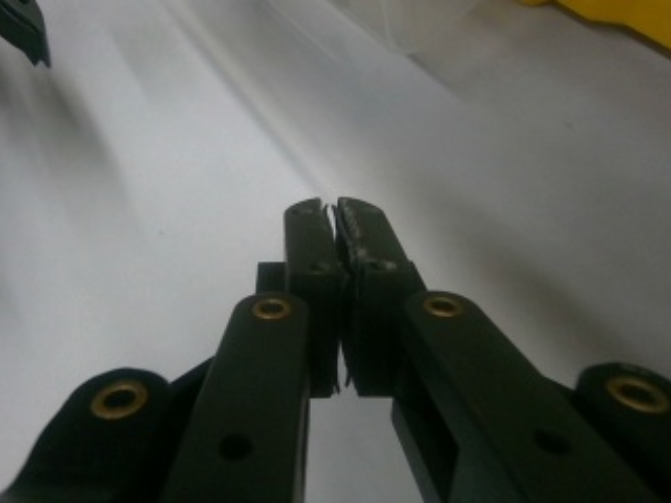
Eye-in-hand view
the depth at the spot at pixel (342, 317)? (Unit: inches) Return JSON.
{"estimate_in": 3.5}

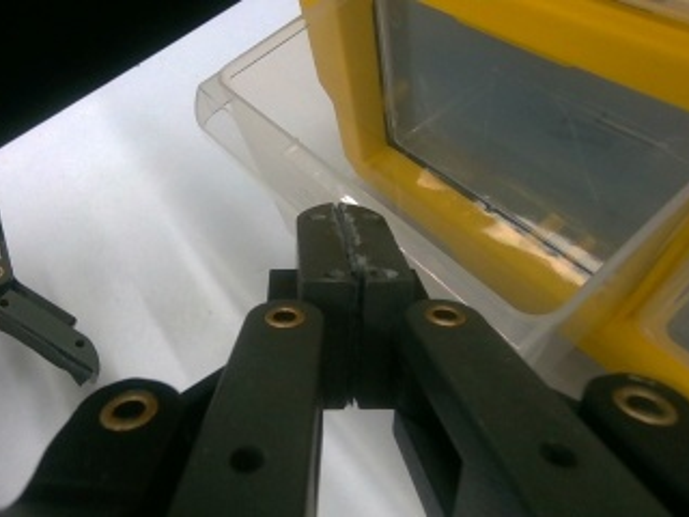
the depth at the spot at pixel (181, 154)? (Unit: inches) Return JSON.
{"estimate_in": 11.1}

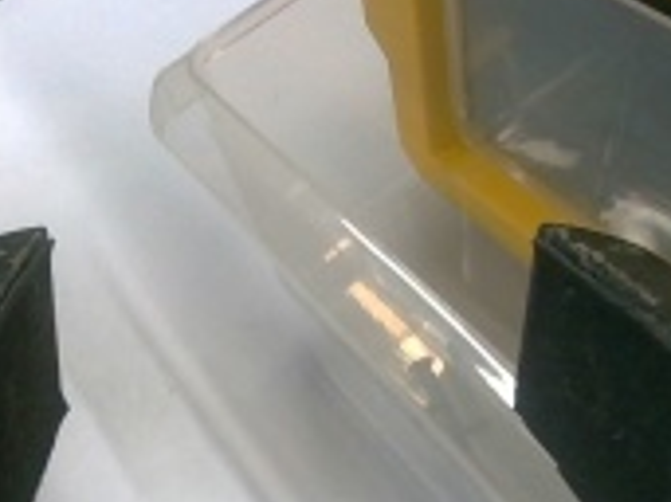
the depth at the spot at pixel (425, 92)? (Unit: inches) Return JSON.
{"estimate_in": 9.1}

